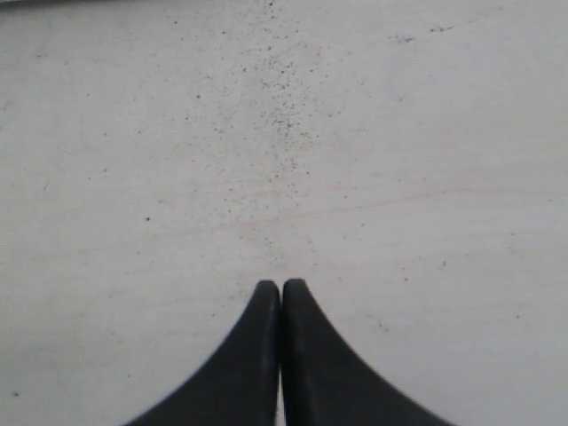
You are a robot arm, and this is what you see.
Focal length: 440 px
Input: Which of these is closer to the viewer: the point at (444,34) or the point at (176,322)?
Output: the point at (176,322)
Input: Would the point at (406,264) be more than 10 centimetres from the camera in this shot?
Output: yep
Input: I want to know how far the point at (155,289) is from the camera.
Output: about 16.3 centimetres
Input: In this image, is the point at (96,259) over 9 centimetres away from the camera?
Output: yep
Input: Find the depth of the point at (526,307).
Output: about 15.7 centimetres
Input: In this picture, how far from the camera is the point at (212,152)?
Output: about 17.8 centimetres
